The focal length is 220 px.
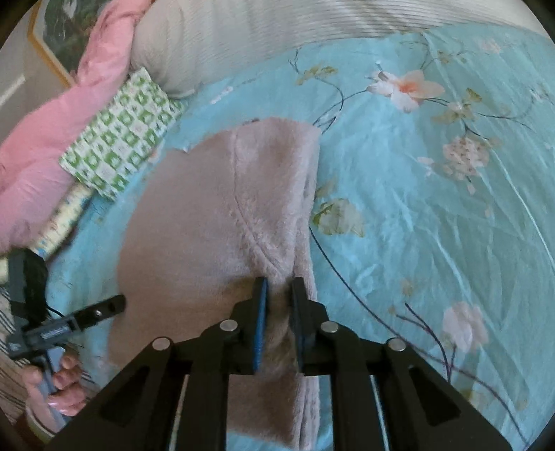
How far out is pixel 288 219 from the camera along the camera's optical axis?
0.438 feet

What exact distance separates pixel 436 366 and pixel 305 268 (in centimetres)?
10.0

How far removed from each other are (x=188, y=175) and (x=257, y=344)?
0.594 ft

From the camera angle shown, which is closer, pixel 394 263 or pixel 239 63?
pixel 394 263

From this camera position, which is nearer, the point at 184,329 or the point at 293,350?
the point at 293,350

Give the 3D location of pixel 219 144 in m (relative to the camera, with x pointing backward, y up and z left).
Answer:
(-0.202, 0.080, 0.057)

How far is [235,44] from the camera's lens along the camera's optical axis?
38.6 centimetres

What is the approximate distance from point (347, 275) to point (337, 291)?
0.038 feet

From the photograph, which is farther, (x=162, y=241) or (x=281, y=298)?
(x=162, y=241)

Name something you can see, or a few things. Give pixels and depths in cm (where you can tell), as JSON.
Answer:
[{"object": "green-and-white checked pillow", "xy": [120, 148], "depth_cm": 42.3}, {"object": "pink quilt", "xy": [48, 141]}]

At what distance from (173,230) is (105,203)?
1.709ft

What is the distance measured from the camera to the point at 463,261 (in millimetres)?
98

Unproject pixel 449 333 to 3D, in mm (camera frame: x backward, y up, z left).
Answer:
(-83, -59, -95)

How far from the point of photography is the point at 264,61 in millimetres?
407

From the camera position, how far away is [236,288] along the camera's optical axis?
12.2 cm

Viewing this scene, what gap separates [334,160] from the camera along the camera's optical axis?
195mm

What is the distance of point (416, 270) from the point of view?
0.379 ft

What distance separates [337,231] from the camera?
0.157m
